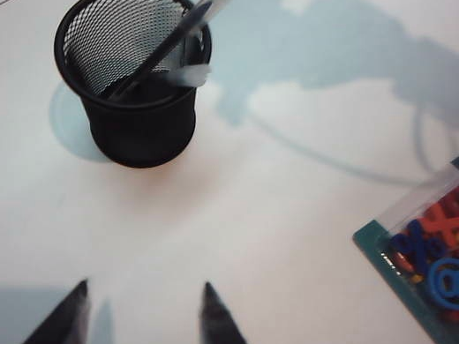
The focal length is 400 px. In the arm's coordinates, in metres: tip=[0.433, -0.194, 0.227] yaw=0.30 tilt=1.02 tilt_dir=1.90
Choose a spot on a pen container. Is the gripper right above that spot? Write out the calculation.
Pen container: at (134, 114)
Going straight down, the gripper lands at: (180, 340)
Gap right in the picture ≈ -0.024 m
Gap up in the picture ≈ 0.108 m
Picture right, in the arm's axes = (cos(yaw), sin(yaw)) = (cos(0.30), sin(0.30)) = (0.955, 0.296)
Picture up, in the arm's axes = (-sin(yaw), cos(yaw)) = (-0.296, 0.955)
Move = gap right · picture right + gap up · picture up = -0.024 · (0.955, 0.296) + 0.108 · (-0.296, 0.955) = (-0.055, 0.096) m
New position = tip + move = (0.433, -0.194) + (-0.055, 0.096) = (0.378, -0.098) m
Distance to move = √((-0.055)² + 0.096²) = 0.111 m
Lined up (within 0.02 m)? 0.111 ≥ 0.02, so no
